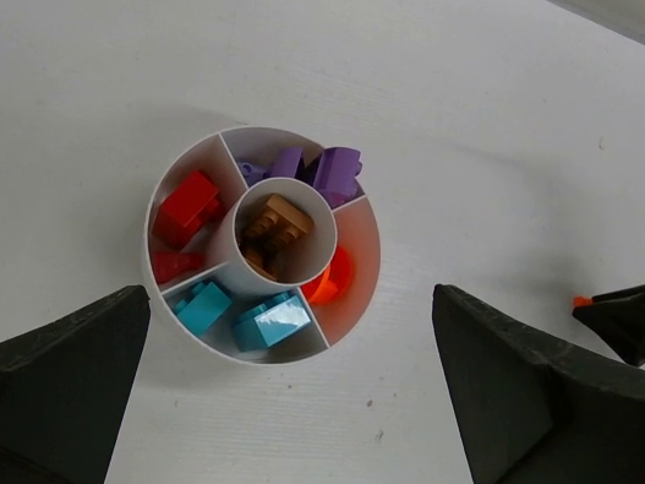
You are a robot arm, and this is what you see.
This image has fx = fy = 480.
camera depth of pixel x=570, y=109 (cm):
57
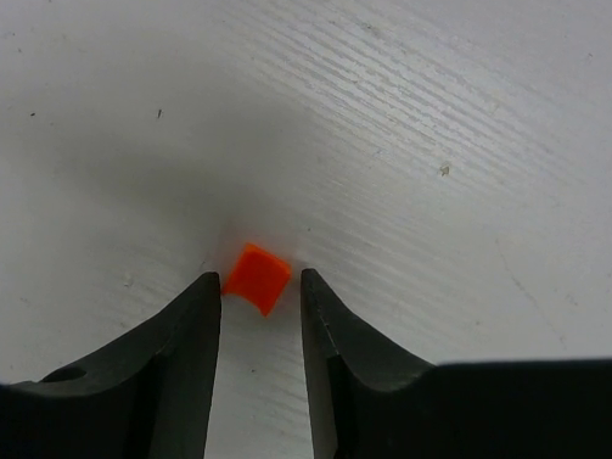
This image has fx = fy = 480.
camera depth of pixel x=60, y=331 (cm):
15
